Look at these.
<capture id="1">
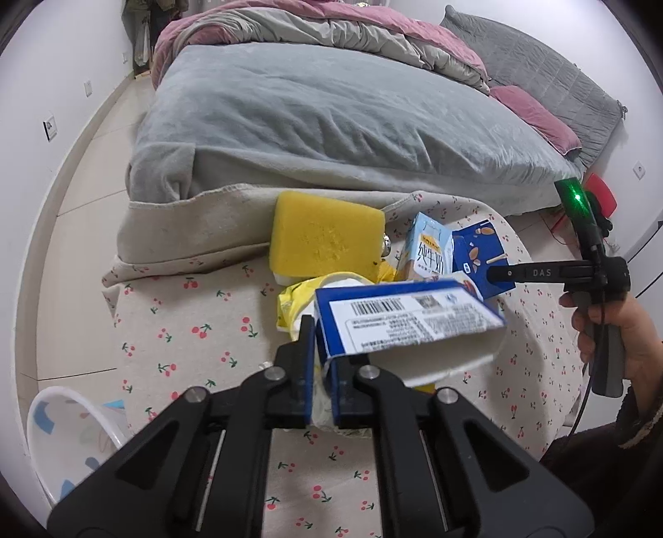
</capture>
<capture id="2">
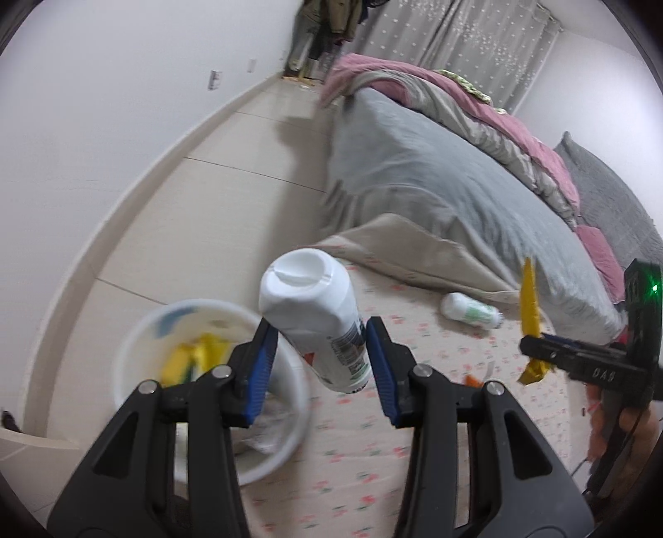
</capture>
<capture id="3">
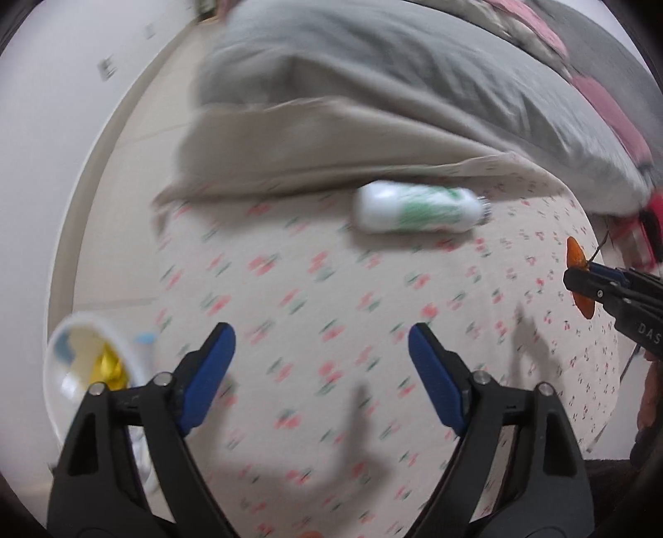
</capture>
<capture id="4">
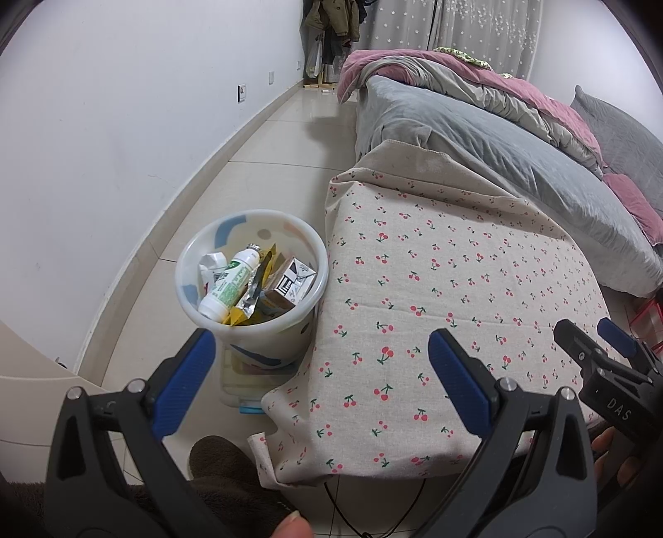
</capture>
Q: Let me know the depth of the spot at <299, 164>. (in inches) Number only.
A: 41.0
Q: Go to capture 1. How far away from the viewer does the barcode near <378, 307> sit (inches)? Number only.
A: 4.7
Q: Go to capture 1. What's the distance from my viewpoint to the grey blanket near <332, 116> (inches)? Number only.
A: 8.4
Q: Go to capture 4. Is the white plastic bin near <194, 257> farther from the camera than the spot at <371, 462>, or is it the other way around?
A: white plastic bin near <194, 257>
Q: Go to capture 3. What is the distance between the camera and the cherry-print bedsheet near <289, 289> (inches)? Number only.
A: 6.6
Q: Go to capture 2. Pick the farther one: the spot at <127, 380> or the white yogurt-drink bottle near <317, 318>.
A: spot at <127, 380>
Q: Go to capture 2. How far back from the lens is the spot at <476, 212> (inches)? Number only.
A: 11.8
